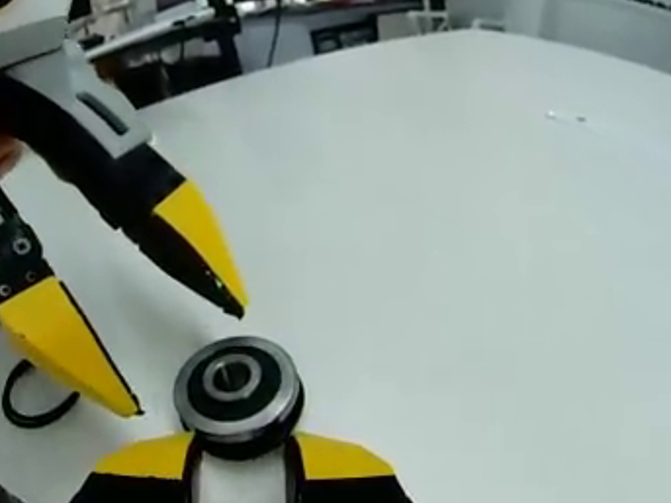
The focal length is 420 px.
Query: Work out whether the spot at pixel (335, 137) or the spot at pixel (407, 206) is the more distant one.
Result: The spot at pixel (335, 137).
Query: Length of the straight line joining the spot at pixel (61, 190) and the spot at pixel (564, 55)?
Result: 838 mm.
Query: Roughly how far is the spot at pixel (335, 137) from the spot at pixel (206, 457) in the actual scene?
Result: 277 mm.
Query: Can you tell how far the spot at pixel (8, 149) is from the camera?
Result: 143 mm.
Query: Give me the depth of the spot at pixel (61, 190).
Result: 312 mm.
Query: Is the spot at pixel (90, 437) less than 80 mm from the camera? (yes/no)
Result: No.
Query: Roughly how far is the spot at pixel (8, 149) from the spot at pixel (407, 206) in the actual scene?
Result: 218 mm.
